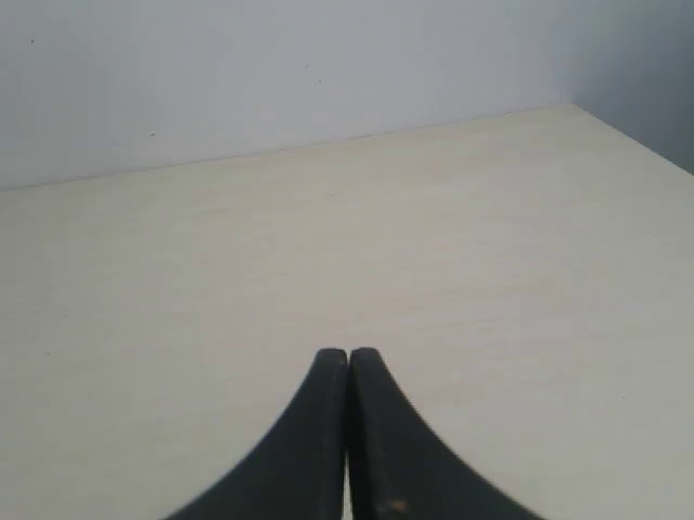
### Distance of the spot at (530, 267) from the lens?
It's roughly 17.5 inches from the lens.

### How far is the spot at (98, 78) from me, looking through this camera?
Roughly 24.3 inches.

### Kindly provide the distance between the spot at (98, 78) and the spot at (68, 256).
roughly 8.9 inches

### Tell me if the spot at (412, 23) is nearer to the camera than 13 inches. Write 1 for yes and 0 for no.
0

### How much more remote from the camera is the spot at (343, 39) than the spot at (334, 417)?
21.4 inches more distance.

